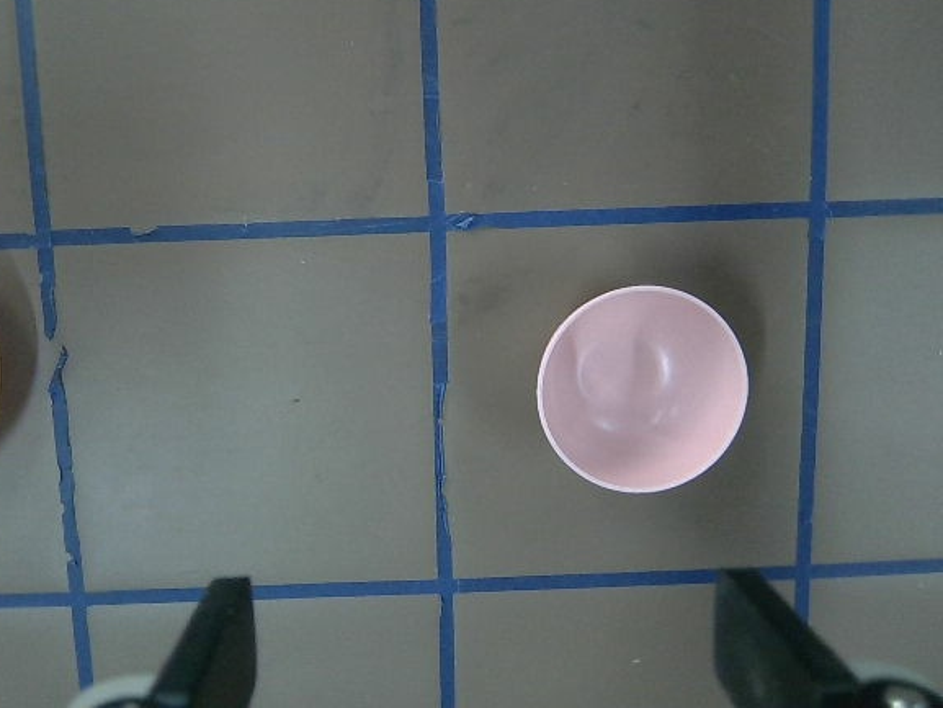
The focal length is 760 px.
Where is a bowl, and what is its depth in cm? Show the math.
Pixel: (641, 388)
Endpoints: (643, 286), (643, 492)
Apparent span = 492 - 286 = 206 px
Actual span ≈ 11.8 cm
Depth = focal length · actual span / apparent span = 760 · 11.8 / 206 = 43.5 cm
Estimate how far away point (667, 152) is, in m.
0.458
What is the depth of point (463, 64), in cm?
45.0
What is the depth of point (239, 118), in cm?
45.4
